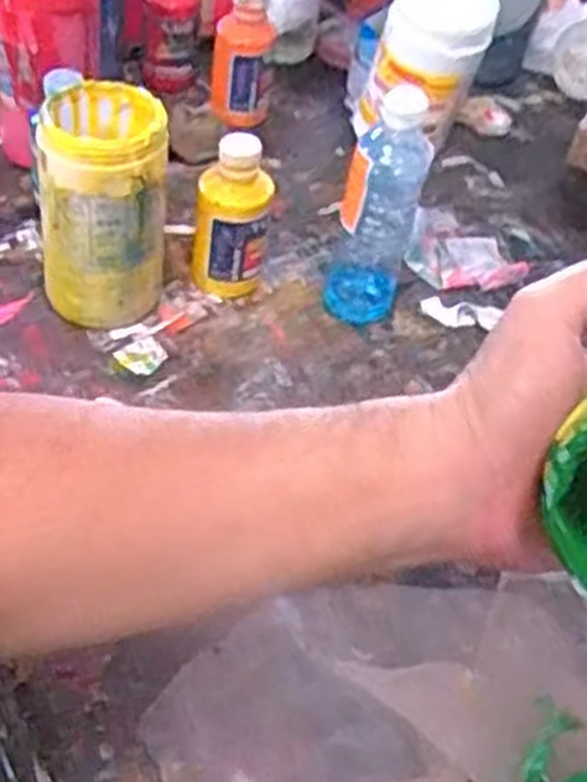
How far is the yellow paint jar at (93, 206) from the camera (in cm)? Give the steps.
Edges: (101, 80), (101, 331)
Physical size ≈ 19.4 cm
Size in pixels = 331 - 80 = 251 px
Focal length ≈ 970 px
Distance from the camera = focal length · physical size / size in pixels = 970 · 19.4 / 251 = 75.0 cm
